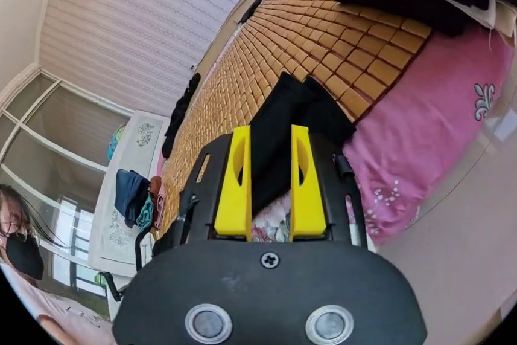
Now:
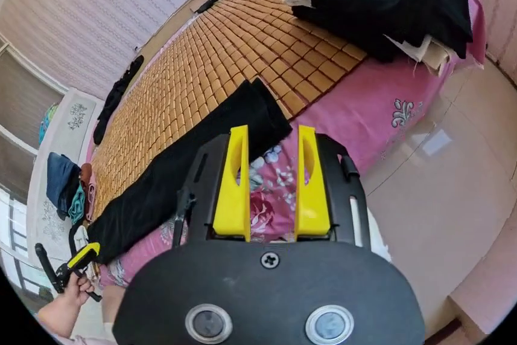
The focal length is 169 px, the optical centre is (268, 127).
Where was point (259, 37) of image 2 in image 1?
[305, 33]
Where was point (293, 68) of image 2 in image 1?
[348, 61]
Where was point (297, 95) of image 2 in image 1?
[358, 92]
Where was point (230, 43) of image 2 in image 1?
[276, 46]
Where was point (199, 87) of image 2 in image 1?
[252, 97]
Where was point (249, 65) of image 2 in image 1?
[299, 66]
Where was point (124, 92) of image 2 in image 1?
[187, 109]
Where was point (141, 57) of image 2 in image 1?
[198, 74]
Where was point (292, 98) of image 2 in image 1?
[353, 97]
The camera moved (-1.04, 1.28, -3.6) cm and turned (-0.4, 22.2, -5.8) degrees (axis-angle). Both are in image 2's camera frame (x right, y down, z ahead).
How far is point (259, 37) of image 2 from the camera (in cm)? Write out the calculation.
Match in image 1: (305, 33)
Lens distortion: too large to triangulate
Estimated depth ≈ 37.8 cm
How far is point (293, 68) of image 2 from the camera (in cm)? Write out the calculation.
Match in image 1: (348, 61)
Lens distortion: too large to triangulate
Estimated depth ≈ 28.9 cm
